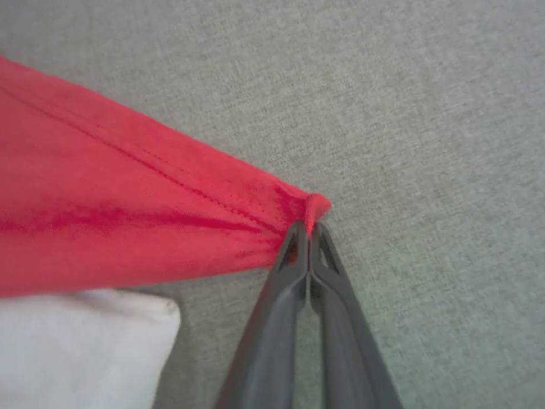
Q: camera to pixel [402, 222] distance pls
Answer in centimetres.
A: 12.1
Q: What's the depth to pixel [112, 267] in centimetres?
A: 13.1
Q: Distance of pixel [473, 150] from the lens in centimetres?
A: 11.9
Q: Report the depth value at pixel [53, 280]. Answer in centimetres.
A: 13.1
Q: I'd like the distance from the camera to pixel [328, 166]. Answer in centimetres.
A: 13.0
